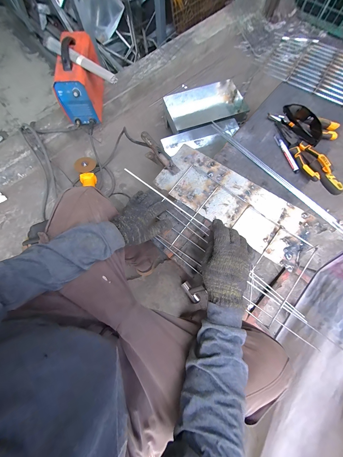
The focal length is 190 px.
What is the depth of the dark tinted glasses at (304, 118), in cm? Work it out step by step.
Edge pixels: (284, 105), (321, 138)
Real span parallel to the image plane: about 13.9 cm
Span in the image = sqrt((321 - 284)^2 + (138 - 105)^2) = 50 px
Distance = focal length * real span / span in the image = 190 * 13.9 / 50 = 52.8 cm
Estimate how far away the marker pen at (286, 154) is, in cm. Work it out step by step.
Edge pixels: (276, 135), (297, 172)
Real span parallel to the image plane: about 12.1 cm
Span in the image = sqrt((297 - 276)^2 + (172 - 135)^2) = 43 px
Distance = focal length * real span / span in the image = 190 * 12.1 / 43 = 53.5 cm
